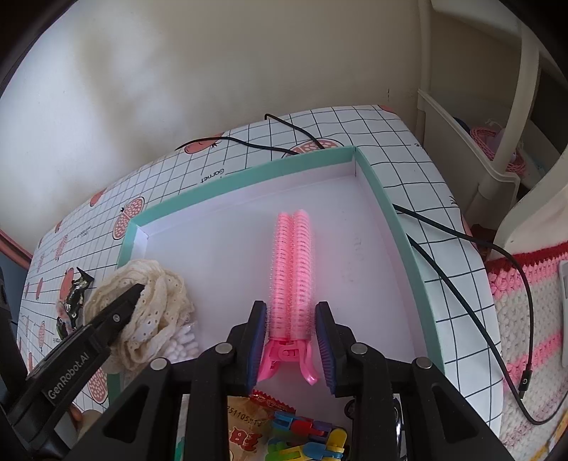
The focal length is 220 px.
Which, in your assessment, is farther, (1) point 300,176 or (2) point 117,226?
(2) point 117,226

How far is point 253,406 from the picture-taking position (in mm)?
96

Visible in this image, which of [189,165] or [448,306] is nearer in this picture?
[448,306]

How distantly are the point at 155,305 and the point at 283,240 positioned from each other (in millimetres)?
95

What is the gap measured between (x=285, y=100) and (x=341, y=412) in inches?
15.60

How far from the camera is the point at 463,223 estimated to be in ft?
0.446

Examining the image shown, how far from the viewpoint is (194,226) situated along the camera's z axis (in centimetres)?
19.0

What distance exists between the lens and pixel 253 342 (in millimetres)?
84

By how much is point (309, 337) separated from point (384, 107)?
30.1 centimetres

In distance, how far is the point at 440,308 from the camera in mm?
116

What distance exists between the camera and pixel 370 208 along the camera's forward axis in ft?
0.503

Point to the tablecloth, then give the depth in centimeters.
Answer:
[355,127], 22.0 centimeters

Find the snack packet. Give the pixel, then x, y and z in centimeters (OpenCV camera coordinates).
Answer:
[245,422], at (-2.3, 9.1, 8.7)

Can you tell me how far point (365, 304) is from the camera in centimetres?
12.6

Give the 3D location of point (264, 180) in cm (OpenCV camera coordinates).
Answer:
(-2.0, -5.8, 17.4)

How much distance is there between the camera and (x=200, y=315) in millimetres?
149

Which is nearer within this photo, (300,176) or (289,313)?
(289,313)

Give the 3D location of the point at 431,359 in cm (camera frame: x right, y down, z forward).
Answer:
(7.5, 5.7, 8.6)

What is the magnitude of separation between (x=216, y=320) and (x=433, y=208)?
19.1cm
